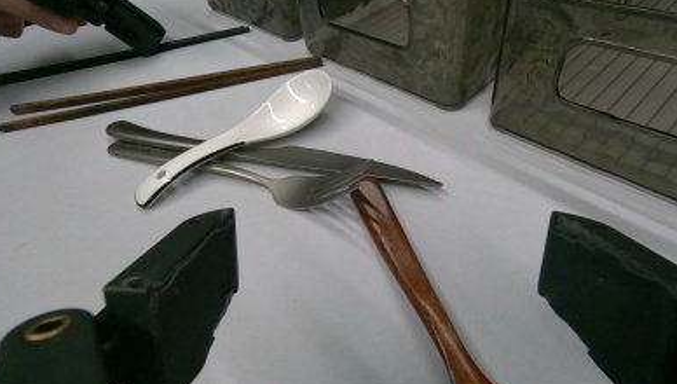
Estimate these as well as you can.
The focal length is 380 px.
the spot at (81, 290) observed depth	182 mm
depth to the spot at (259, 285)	169 mm
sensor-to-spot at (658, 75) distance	226 mm
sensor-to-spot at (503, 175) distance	191 mm
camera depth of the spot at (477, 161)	201 mm
